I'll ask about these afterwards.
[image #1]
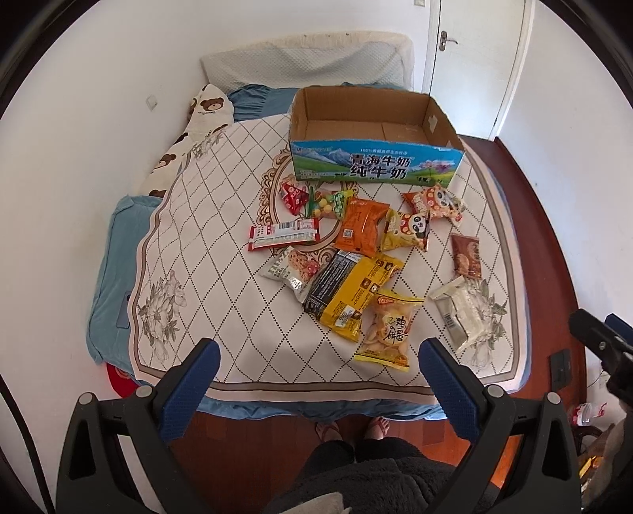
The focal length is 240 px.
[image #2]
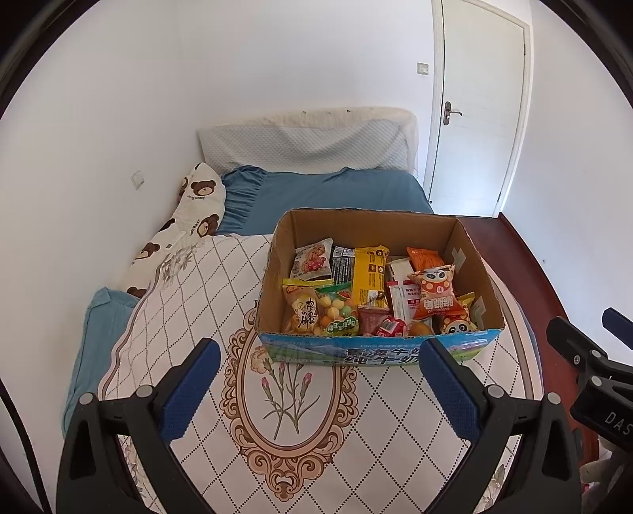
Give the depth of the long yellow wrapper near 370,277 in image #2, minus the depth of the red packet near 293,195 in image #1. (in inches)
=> -2.3
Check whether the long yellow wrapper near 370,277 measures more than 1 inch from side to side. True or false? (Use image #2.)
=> true
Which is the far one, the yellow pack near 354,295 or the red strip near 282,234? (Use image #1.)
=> red strip
